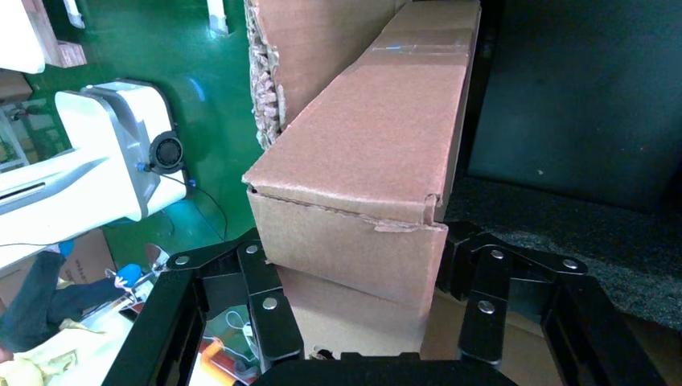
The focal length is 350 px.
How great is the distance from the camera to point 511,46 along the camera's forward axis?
0.998 feet

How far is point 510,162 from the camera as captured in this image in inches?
14.16

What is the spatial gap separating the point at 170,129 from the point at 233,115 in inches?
14.87

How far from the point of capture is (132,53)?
167.0 cm

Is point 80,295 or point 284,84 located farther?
point 80,295

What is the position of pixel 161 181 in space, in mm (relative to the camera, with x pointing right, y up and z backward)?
(-856, 75, -1652)

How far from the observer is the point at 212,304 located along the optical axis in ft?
0.393

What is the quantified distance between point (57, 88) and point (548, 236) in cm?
287.0

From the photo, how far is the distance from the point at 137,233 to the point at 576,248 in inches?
109.58

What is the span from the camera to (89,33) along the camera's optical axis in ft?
5.820

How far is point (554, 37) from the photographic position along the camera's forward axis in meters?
0.282

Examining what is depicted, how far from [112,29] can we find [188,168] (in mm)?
740

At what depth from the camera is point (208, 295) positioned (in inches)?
4.63

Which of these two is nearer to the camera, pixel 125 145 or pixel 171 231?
pixel 125 145

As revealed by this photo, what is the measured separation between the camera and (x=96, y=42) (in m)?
1.780

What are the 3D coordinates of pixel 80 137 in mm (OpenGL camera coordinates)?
(-1198, 276, -1590)

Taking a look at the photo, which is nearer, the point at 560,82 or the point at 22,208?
the point at 560,82
